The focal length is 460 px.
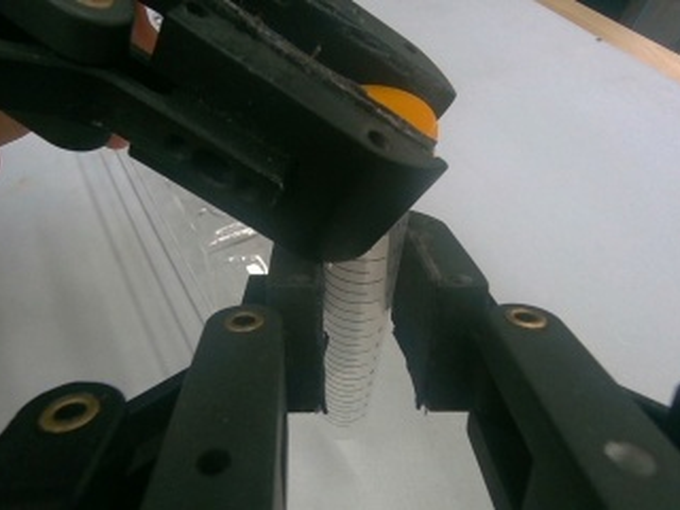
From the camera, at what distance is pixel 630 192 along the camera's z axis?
10.89 inches

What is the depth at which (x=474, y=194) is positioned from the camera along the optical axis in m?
0.260

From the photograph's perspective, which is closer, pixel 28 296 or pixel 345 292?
pixel 345 292

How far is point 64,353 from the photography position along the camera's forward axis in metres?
0.176

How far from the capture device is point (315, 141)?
0.075m

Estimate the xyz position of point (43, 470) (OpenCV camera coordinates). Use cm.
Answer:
(-3.2, 2.3, 4.8)

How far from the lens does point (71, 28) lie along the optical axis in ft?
0.231

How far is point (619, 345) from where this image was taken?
0.681 feet

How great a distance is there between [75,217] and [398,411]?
174 millimetres

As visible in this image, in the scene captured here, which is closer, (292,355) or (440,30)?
(292,355)

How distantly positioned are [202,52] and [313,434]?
0.136 meters

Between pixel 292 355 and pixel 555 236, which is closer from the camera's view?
pixel 292 355

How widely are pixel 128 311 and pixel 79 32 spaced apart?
143 mm

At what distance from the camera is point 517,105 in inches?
12.72

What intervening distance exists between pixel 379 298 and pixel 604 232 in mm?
206

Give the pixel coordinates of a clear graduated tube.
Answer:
(355, 328)

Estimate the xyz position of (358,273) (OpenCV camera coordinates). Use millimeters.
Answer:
(4, 4, 92)

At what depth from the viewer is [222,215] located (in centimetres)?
23.1
